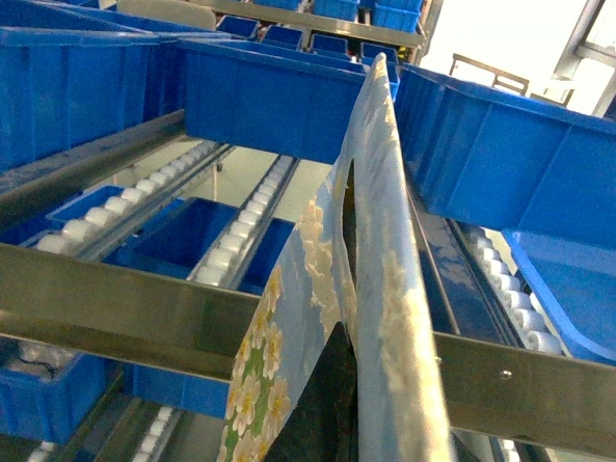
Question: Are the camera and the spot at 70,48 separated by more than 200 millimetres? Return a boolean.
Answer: true

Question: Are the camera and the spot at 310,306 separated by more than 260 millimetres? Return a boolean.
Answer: false

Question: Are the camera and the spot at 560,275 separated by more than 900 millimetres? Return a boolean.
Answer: false

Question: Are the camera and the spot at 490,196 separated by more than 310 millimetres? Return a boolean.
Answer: true

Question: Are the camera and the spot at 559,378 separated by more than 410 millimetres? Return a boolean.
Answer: false

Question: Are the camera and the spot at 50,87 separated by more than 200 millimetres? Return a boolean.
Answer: true

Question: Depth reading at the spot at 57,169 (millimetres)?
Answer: 481 millimetres

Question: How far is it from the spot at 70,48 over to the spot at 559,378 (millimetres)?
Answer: 610 millimetres

